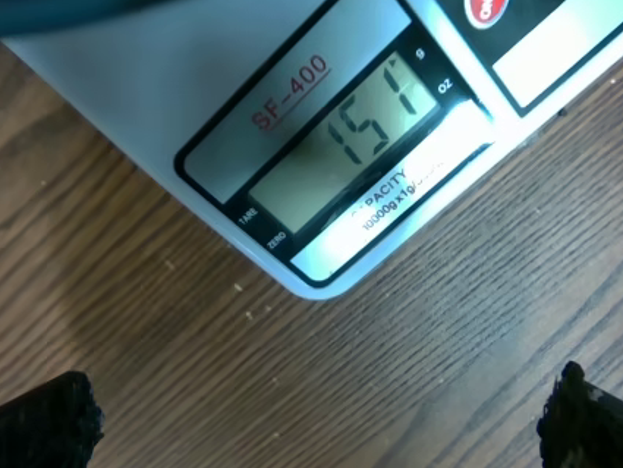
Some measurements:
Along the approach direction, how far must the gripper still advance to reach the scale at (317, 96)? 49 millimeters
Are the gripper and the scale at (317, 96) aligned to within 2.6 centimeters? no
